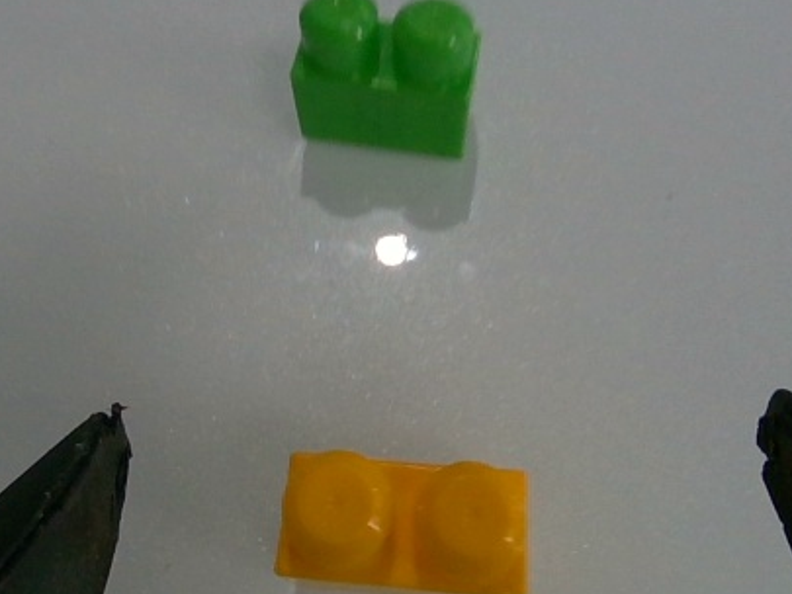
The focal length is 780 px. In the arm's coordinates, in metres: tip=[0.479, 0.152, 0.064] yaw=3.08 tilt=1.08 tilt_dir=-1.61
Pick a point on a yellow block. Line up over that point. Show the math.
Yellow block: pixel (405, 528)
Where the gripper would land: (394, 547)
Error right in the picture ≈ 0.003 m
Error up in the picture ≈ 0.004 m
Picture right, in the arm's axes = (cos(yaw), sin(yaw)) = (cos(3.08), sin(3.08)) = (-0.998, 0.062)
Picture up, in the arm's axes = (-sin(yaw), cos(yaw)) = (-0.062, -0.998)
Move = error right · picture right + error up · picture up = 0.003 · (-0.998, 0.062) + 0.004 · (-0.062, -0.998) = (-0.003, -0.004) m
New position = tip + move = (0.479, 0.152) + (-0.003, -0.004) = (0.476, 0.148) m
Length of the move = √((-0.003)² + (-0.004)²) = 0.005 m
Lined up already (within 0.02 m)? 0.005 < 0.02, so yes
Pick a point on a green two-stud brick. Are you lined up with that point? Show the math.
Green two-stud brick: pixel (386, 75)
Where the gripper would land: (394, 547)
Error right in the picture ≈ -0.001 m
Error up in the picture ≈ 0.155 m
Picture right, in the arm's axes = (cos(yaw), sin(yaw)) = (cos(3.08), sin(3.08)) = (-0.998, 0.062)
Picture up, in the arm's axes = (-sin(yaw), cos(yaw)) = (-0.062, -0.998)
Move = error right · picture right + error up · picture up = -0.001 · (-0.998, 0.062) + 0.155 · (-0.062, -0.998) = (-0.009, -0.155) m
New position = tip + move = (0.479, 0.152) + (-0.009, -0.155) = (0.470, -0.003) m
Length of the move = √((-0.009)² + (-0.155)²) = 0.155 m
Lined up (within 0.02 m)? 0.155 ≥ 0.02, so no
